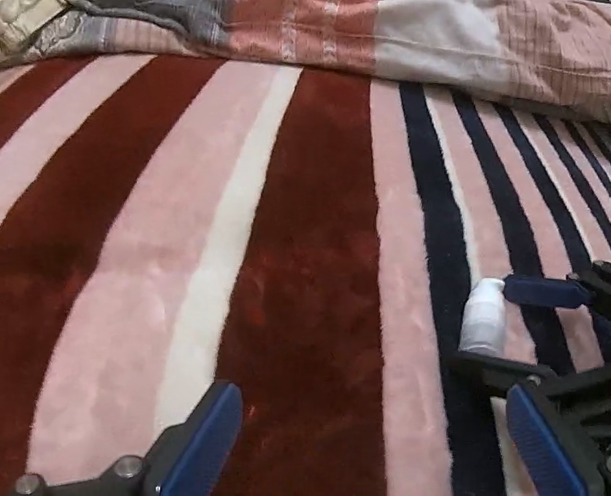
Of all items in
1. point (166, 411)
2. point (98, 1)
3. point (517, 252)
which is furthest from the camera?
point (98, 1)

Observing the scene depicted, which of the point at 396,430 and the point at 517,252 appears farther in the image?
the point at 517,252

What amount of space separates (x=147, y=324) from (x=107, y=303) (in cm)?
2.4

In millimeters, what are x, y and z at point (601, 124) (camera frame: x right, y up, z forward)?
(524, 243, 553)

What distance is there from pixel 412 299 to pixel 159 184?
16.5cm

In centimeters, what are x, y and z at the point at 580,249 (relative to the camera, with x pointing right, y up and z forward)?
(23.6, 0.2, 28.6)

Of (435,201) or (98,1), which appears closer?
(435,201)

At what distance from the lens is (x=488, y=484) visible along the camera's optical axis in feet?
0.479

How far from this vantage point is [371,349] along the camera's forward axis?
0.609 ft

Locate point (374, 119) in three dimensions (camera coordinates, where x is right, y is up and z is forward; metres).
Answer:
(0.059, 0.117, 0.343)

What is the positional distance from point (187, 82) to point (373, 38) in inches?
7.84

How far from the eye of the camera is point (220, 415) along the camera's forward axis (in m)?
0.100

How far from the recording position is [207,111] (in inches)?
11.61

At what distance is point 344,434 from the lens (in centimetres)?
15.4

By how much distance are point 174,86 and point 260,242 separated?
19.1 centimetres

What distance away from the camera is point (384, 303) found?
0.677 ft

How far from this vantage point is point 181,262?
0.652 feet

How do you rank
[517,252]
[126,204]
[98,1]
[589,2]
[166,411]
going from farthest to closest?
[589,2], [98,1], [517,252], [126,204], [166,411]

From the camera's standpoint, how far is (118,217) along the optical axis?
0.688ft

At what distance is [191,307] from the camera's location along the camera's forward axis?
18.2cm

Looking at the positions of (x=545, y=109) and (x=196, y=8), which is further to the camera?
(x=545, y=109)

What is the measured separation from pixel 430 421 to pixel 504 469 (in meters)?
0.047
